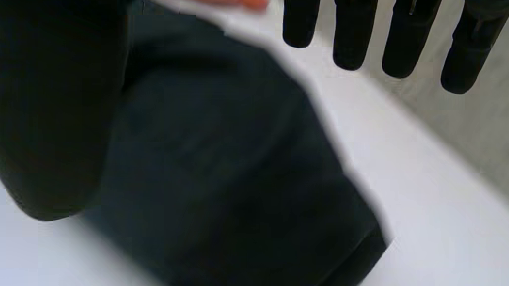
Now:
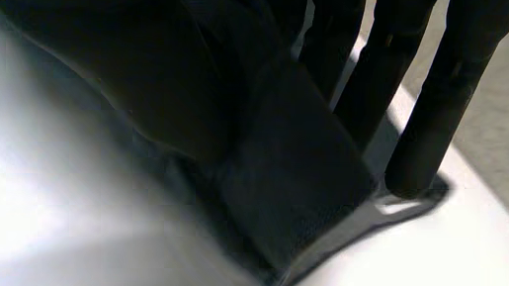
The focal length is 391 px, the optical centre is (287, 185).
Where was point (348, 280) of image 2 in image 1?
out of view
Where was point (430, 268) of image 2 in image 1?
out of view
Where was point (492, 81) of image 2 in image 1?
[477, 87]
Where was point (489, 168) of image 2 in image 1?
[487, 168]
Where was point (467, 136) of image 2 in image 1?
[462, 140]
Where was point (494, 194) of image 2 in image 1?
[496, 192]
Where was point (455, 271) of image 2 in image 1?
out of view
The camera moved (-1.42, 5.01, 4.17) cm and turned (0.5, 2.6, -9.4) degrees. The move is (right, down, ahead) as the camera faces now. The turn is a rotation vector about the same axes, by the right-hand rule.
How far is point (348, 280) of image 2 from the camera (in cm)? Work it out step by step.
Match in image 1: out of view, so can't triangulate
Estimated depth ≈ 24.1 cm
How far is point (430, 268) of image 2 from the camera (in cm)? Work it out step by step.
Match in image 1: out of view, so can't triangulate
Estimated depth ≈ 30.0 cm
